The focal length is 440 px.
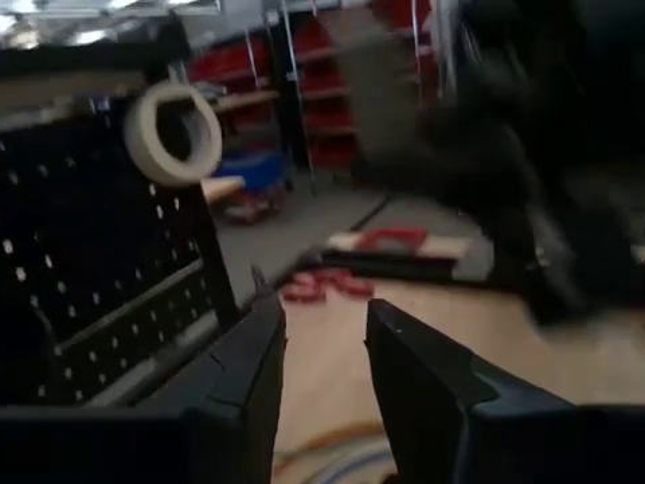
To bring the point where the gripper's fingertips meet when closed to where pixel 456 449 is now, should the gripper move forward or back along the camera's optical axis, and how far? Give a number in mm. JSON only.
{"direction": "back", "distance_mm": 43}

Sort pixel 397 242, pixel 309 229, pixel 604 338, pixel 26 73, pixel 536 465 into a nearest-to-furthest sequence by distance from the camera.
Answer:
1. pixel 536 465
2. pixel 26 73
3. pixel 604 338
4. pixel 397 242
5. pixel 309 229

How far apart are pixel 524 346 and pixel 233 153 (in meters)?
3.810

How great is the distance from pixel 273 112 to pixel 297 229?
1.396 meters

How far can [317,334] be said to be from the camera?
2.084 feet

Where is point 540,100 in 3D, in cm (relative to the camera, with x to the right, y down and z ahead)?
(9.3, -6.1, 19.3)

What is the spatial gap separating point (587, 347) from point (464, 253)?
0.259 meters

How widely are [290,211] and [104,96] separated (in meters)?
3.331

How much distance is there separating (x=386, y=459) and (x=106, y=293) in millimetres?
371

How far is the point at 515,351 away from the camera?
532mm

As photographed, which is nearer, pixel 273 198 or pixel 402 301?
pixel 402 301

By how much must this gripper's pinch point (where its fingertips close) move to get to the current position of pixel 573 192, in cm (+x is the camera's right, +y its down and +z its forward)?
(9.7, -3.9, 6.8)

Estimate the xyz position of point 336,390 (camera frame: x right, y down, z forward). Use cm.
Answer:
(1.6, 17.7, 51.9)

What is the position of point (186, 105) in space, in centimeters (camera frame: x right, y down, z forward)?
(-16.5, -16.4, 51.3)

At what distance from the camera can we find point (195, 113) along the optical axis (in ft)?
1.726

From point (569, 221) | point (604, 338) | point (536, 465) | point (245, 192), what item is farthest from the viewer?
point (245, 192)

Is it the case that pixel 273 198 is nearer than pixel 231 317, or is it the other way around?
pixel 231 317

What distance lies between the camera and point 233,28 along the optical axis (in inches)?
162.67

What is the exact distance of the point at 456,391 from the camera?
6.6 centimetres

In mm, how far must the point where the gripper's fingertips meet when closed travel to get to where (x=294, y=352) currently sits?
512

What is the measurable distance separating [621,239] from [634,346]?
43.8 cm

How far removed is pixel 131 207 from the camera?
0.540 m

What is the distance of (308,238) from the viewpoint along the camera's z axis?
3136 millimetres

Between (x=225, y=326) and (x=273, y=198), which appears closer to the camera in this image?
(x=225, y=326)

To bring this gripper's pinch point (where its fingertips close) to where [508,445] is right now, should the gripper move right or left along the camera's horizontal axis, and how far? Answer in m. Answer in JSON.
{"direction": "right", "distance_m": 0.021}

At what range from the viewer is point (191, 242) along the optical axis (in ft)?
2.047

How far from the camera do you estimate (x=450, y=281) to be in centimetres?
69.3
